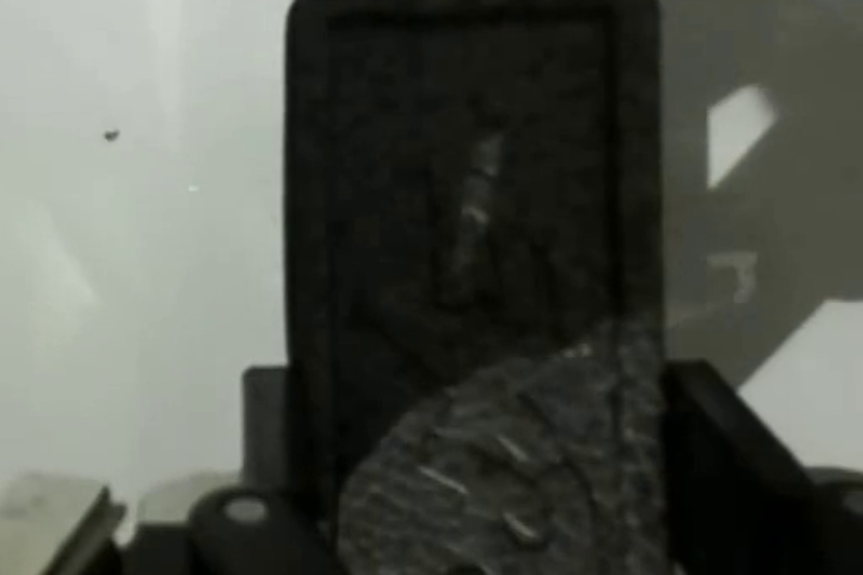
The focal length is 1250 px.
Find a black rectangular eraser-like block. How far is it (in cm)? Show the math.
Location: (470, 80)
Endpoints: (289, 352), (660, 342)
Apparent size = sqrt((660 - 289)^2 + (352 - 342)^2) = 371 px
True size ≈ 4.6 cm
Distance = focal length * true size / apparent size = 1250 * 4.6 / 371 = 15.5 cm
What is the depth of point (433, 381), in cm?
15.7
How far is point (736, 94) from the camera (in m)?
0.201
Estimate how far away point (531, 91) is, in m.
0.161
